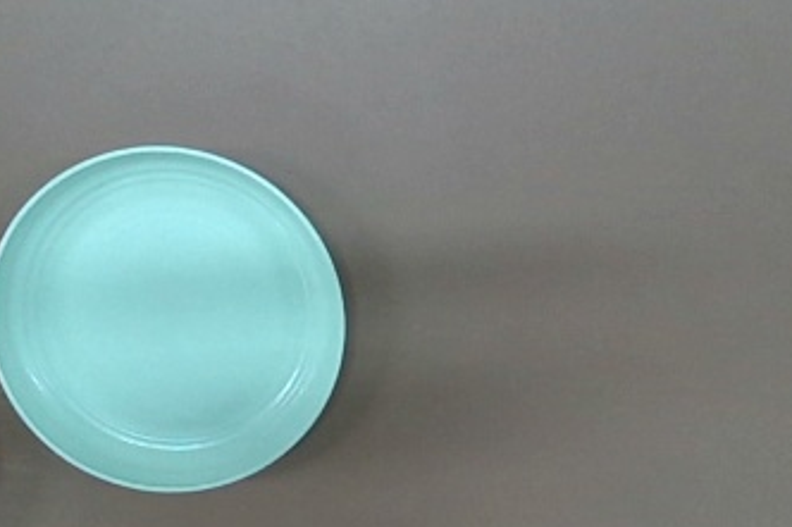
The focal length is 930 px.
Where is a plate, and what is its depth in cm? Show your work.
Pixel: (165, 294)
Endpoints: (165, 146), (165, 490)
Size in pixels = 490 − 146 = 344 px
True size ≈ 19.7 cm
Distance = focal length × true size ÷ size in pixels = 930 × 19.7 ÷ 344 = 53.3 cm
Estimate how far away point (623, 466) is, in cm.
55.4
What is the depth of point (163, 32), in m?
0.50
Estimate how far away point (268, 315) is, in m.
0.53
